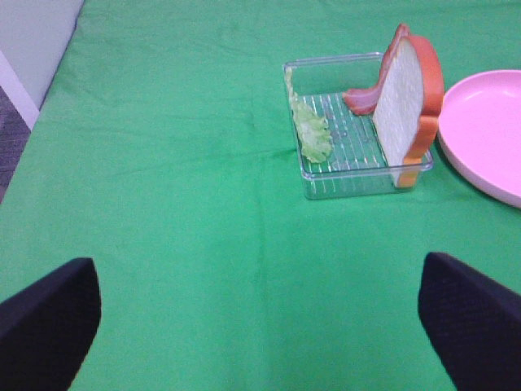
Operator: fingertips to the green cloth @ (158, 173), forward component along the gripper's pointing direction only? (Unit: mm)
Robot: roughly 347 mm
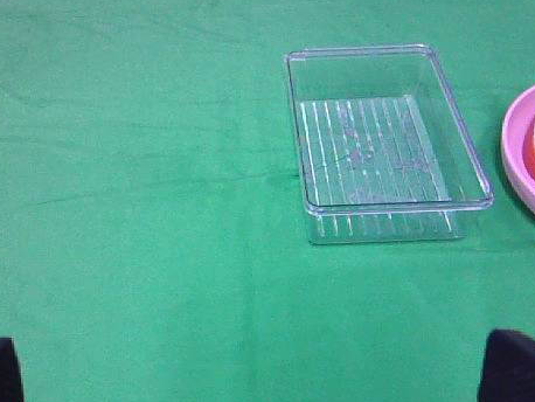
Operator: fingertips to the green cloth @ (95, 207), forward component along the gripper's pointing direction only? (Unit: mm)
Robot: roughly 346 mm
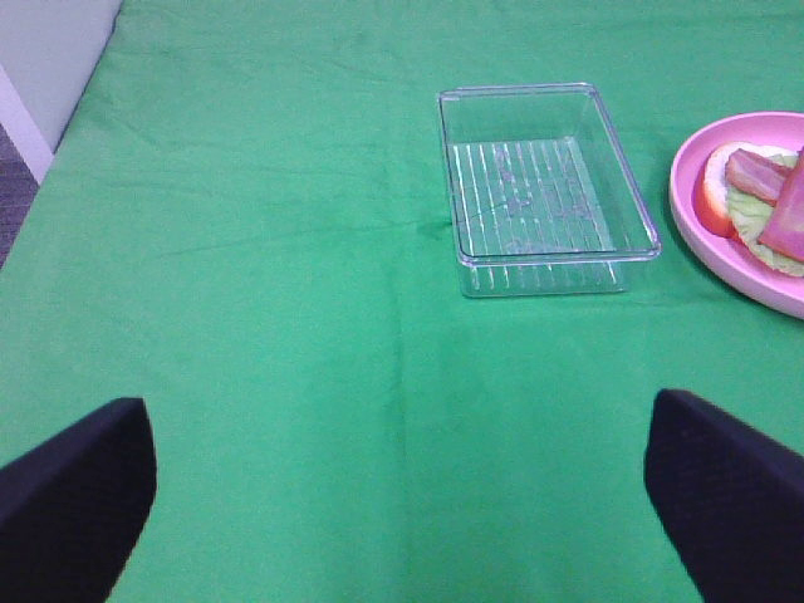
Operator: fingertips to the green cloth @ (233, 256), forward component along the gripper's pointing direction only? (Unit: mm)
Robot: roughly 346 mm
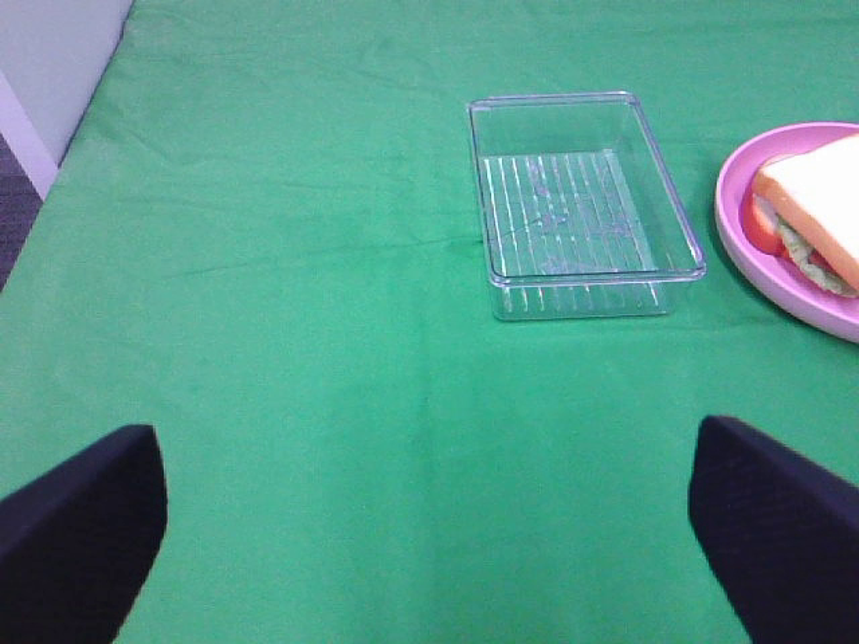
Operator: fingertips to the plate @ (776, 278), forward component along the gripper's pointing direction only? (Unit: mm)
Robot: roughly 304 mm
